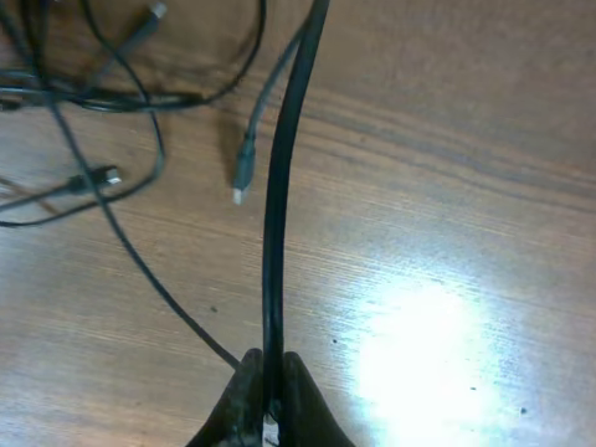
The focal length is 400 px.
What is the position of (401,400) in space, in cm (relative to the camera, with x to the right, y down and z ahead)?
(8.2, 14.0, 32.3)

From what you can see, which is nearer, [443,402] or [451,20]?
[451,20]

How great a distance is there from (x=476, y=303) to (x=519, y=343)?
52 mm

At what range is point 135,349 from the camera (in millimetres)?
295

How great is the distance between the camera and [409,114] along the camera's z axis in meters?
0.251

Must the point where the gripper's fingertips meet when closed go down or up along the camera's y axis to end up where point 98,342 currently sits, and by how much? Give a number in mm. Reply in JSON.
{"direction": "down", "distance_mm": 54}

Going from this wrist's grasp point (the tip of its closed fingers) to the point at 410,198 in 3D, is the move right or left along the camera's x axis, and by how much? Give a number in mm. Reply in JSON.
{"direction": "right", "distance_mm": 79}

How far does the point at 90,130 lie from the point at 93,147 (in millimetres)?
10

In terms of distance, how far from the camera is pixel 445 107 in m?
0.251

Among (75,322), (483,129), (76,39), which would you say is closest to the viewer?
(76,39)

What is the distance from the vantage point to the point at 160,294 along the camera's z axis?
28.0cm

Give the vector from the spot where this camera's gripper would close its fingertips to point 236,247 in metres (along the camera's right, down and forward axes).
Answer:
(-0.037, -0.018, 0.178)

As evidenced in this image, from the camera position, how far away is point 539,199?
0.898ft

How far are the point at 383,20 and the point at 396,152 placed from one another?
77 millimetres

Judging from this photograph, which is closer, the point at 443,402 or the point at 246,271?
the point at 246,271

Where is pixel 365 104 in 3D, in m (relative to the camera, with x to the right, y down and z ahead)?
(0.041, -0.072, 0.247)

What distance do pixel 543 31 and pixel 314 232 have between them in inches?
7.08

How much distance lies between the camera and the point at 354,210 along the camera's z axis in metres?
0.269

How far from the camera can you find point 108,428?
31.8 centimetres

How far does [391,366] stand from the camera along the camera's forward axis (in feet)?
1.023

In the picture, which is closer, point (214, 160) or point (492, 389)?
point (214, 160)

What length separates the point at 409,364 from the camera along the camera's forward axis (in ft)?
1.025

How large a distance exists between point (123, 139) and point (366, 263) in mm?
179

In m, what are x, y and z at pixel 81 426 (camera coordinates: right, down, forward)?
(-0.176, 0.165, 0.316)

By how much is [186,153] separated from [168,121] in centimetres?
2.2

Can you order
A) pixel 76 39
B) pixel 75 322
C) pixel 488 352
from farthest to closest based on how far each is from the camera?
1. pixel 488 352
2. pixel 75 322
3. pixel 76 39

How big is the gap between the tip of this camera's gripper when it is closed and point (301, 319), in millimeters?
202
